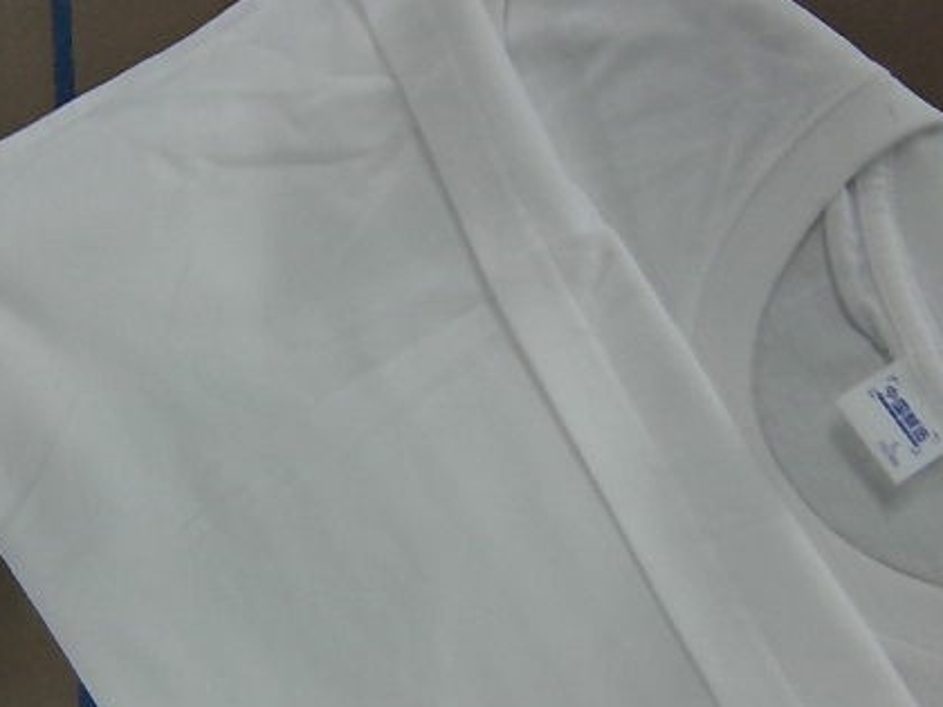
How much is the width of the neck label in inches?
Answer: 0.9 inches
